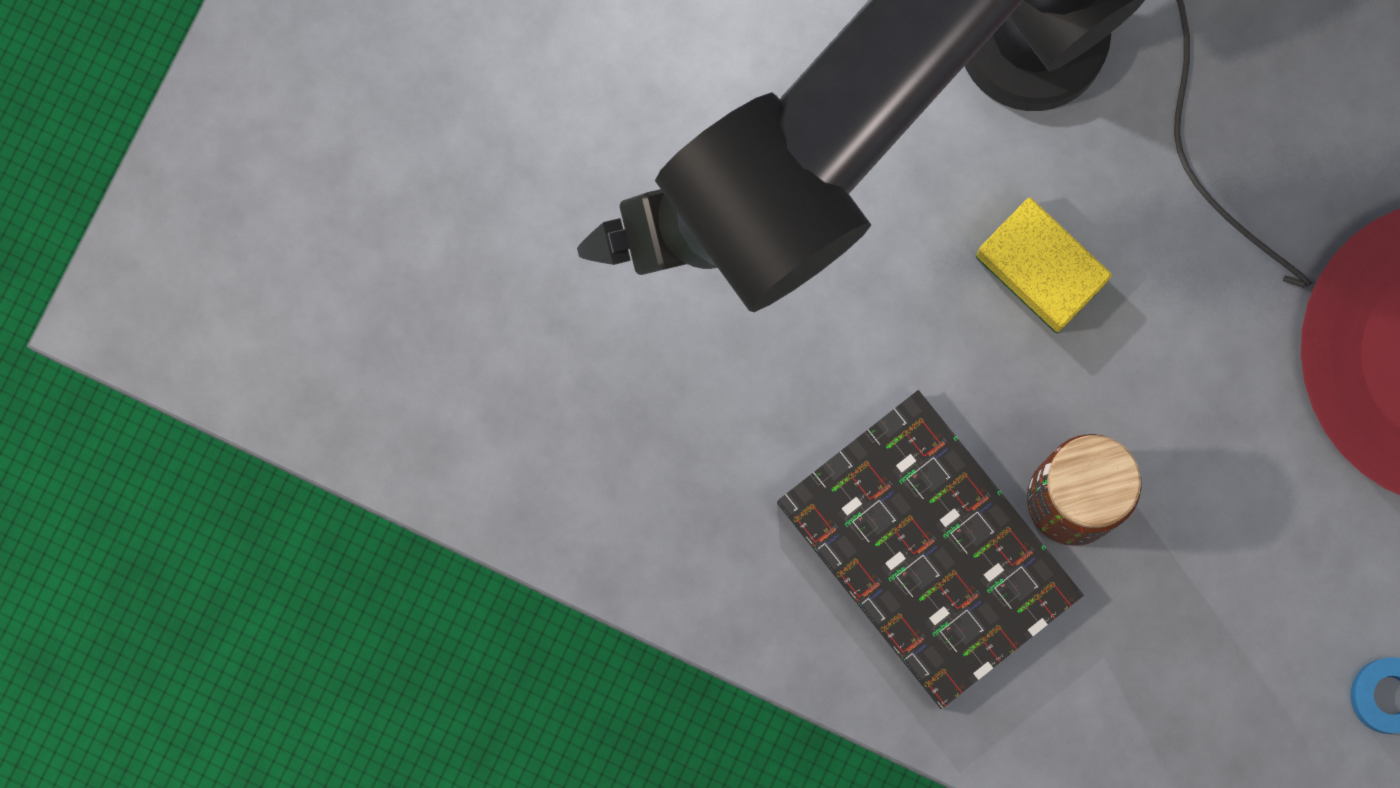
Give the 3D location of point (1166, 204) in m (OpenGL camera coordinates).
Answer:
(0.394, 0.160, -2.638)

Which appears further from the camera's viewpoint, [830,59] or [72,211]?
[72,211]

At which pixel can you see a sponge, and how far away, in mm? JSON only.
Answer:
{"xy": [1043, 265], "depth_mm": 2591}

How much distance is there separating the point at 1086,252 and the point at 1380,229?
0.820 feet

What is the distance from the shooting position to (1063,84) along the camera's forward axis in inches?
102.99

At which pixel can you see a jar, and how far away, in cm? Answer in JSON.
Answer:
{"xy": [1084, 490], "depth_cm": 246.3}

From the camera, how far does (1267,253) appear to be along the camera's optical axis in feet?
8.62

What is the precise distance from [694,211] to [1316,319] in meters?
0.81

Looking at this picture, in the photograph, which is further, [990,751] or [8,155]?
[8,155]

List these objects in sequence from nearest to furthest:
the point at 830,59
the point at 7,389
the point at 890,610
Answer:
the point at 830,59, the point at 890,610, the point at 7,389

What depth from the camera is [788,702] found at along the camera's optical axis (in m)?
2.58

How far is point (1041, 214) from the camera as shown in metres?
2.60

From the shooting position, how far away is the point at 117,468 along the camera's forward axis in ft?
11.53

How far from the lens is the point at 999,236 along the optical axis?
2.60 m

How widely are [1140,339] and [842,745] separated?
981 mm

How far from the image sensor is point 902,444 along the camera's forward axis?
2.58m

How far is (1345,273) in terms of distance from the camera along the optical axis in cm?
261.2

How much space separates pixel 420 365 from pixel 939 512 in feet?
1.48

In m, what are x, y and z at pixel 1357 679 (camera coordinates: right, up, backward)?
(0.541, -0.235, -2.568)
